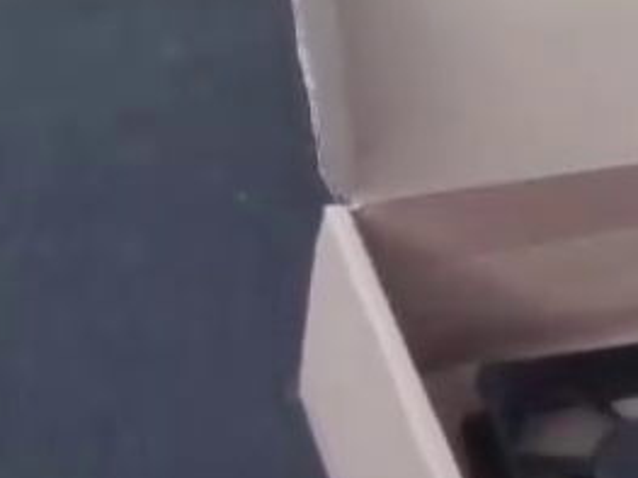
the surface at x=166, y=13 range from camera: 0.53 meters
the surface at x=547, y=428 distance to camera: 0.41 meters
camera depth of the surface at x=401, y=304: 0.39 meters
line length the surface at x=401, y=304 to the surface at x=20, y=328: 0.12 meters
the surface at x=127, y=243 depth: 0.45 meters
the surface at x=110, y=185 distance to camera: 0.46 meters
